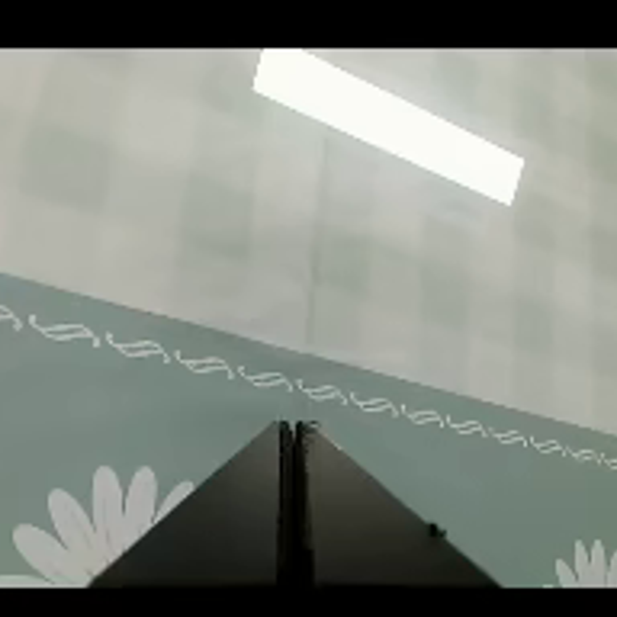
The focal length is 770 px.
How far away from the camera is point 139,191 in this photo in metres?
0.382

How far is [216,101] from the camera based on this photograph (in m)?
0.418

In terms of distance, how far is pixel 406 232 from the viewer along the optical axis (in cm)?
47.2

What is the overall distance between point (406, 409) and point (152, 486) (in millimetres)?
159

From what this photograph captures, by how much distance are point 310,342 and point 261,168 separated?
0.099 m

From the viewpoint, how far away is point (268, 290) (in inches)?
16.15

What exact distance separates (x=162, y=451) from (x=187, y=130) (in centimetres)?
16.7

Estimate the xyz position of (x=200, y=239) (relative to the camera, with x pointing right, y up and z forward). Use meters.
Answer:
(-0.055, 0.035, 0.395)

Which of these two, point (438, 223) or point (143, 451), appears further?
point (438, 223)

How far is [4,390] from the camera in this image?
32.7 centimetres

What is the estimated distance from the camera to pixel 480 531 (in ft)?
1.484

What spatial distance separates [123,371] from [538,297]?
296 mm

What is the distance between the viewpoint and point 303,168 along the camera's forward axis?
440 millimetres

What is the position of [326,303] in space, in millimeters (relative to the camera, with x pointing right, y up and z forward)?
(10, 3, 429)

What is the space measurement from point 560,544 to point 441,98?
0.982 feet

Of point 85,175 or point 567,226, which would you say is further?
point 567,226

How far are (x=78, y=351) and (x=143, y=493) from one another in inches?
2.78

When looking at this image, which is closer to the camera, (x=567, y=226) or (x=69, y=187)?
(x=69, y=187)

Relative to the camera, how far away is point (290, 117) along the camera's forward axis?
1.454 ft

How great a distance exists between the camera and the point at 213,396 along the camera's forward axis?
37.9 cm

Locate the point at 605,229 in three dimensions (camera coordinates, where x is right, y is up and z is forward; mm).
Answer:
(223, 59, 583)
